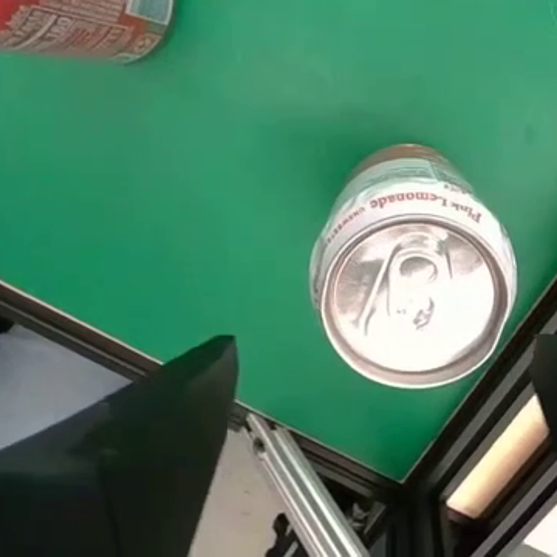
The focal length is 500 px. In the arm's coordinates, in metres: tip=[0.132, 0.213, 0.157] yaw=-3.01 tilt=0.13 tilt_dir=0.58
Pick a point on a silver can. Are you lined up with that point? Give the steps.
Silver can: pixel (410, 260)
Spot straight below the gripper: (400, 286)
Offset right in the picture ≈ 0.002 m
Offset up in the picture ≈ 0.008 m
Picture right, in the arm's axes = (cos(yaw), sin(yaw)) = (cos(-3.01), sin(-3.01)) = (-0.991, -0.131)
Picture up, in the arm's axes = (-sin(yaw), cos(yaw)) = (0.131, -0.991)
Move = offset right × picture right + offset up × picture up = 0.002 × (-0.991, -0.131) + 0.008 × (0.131, -0.991) = (-0.001, -0.008) m
New position = tip + move = (0.132, 0.213) + (-0.001, -0.008) = (0.131, 0.205) m
Length of the move = √((-0.001)² + (-0.008)²) = 0.008 m
Lined up (within 0.02 m)? 0.008 < 0.02, so yes
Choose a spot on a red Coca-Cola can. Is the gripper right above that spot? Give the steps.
Red Coca-Cola can: pixel (112, 30)
Spot straight below the gripper: (400, 286)
Offset right in the picture ≈ -0.115 m
Offset up in the picture ≈ 0.069 m
Picture right, in the arm's axes = (cos(yaw), sin(yaw)) = (cos(-3.01), sin(-3.01)) = (-0.991, -0.131)
Picture up, in the arm's axes = (-sin(yaw), cos(yaw)) = (0.131, -0.991)
Move = offset right × picture right + offset up × picture up = -0.115 × (-0.991, -0.131) + 0.069 × (0.131, -0.991) = (0.123, -0.053) m
New position = tip + move = (0.132, 0.213) + (0.123, -0.053) = (0.255, 0.160) m
Length of the move = √(0.123² + (-0.053)²) = 0.134 m
Lined up (within 0.02 m)? 0.134 ≥ 0.02, so no
